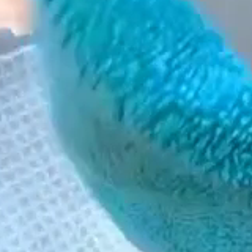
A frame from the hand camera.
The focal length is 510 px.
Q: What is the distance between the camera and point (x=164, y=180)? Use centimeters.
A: Around 11.0 cm
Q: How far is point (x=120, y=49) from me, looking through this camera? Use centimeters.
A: Around 10.3 cm
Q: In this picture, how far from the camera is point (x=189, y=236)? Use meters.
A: Around 0.118 m
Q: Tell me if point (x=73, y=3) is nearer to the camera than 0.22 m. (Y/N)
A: Y
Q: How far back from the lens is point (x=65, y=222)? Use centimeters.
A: Around 31.9 cm
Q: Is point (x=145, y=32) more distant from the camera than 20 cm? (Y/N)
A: N
